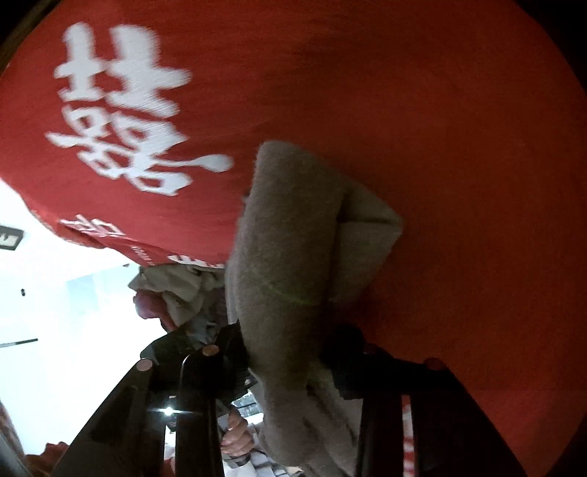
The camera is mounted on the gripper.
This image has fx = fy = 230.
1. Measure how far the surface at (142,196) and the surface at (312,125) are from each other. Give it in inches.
Approximately 10.2 inches.
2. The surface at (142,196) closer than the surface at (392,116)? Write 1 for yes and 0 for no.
0
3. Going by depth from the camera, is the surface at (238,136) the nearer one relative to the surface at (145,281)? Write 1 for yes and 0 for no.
1
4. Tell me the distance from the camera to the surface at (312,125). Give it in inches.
Approximately 6.0 inches.
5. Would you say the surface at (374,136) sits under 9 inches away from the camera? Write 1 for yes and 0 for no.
1
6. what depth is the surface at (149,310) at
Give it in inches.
Approximately 43.0 inches.
